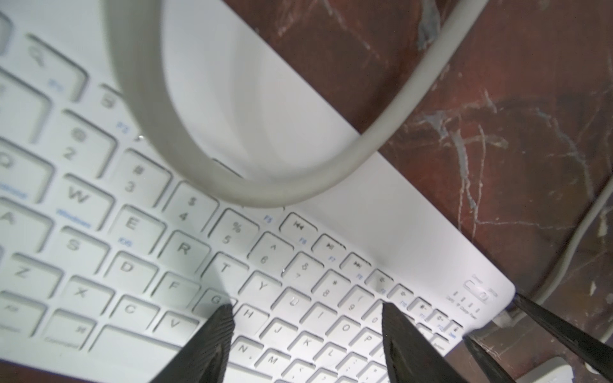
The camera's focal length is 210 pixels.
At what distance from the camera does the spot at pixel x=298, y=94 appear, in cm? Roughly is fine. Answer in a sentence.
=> Along the camera's viewing axis, the spot at pixel x=298, y=94 is 7 cm out.
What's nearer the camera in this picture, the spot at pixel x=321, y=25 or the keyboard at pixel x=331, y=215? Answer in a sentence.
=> Comparing the spot at pixel x=321, y=25 and the keyboard at pixel x=331, y=215, the smaller distance from the camera belongs to the spot at pixel x=321, y=25.
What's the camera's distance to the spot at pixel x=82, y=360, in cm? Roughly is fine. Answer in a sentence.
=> The estimated depth of the spot at pixel x=82, y=360 from the camera is 9 cm.
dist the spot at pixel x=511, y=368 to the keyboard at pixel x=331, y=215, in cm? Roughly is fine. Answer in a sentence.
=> Going straight from the spot at pixel x=511, y=368 to the keyboard at pixel x=331, y=215 covers 20 cm.
